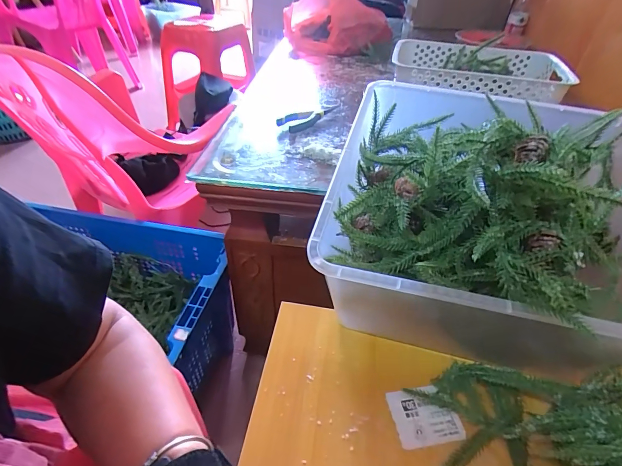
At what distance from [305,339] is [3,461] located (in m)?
0.247

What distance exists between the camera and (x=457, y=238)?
296 mm

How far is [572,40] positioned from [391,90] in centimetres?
98.5

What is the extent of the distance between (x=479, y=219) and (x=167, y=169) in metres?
0.899

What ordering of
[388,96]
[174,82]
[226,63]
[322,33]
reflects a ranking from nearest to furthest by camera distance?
[388,96], [322,33], [174,82], [226,63]

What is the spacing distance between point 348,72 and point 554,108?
2.333ft

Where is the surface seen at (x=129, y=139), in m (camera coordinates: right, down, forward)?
(-0.349, -0.179, 0.686)

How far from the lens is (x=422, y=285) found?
258 millimetres

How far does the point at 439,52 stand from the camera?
0.809 meters

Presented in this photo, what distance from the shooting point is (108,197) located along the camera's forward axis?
0.884m

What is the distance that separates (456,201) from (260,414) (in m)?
0.254

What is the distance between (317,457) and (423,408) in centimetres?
10.6

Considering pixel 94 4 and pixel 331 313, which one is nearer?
pixel 331 313

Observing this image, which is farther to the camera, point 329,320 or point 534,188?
point 329,320

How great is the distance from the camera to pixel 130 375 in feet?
0.884

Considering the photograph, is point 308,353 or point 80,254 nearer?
point 80,254

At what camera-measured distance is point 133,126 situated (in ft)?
2.002

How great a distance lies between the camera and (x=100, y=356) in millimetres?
283

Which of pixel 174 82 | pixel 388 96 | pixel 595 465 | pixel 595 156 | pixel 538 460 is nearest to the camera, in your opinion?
pixel 595 465

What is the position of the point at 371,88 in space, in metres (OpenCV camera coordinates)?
(0.073, -0.176, 0.436)

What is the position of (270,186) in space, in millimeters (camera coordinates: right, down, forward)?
(-62, -70, 546)

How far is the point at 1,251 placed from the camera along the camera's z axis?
19.4 cm

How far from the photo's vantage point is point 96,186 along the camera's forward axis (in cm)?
87.2
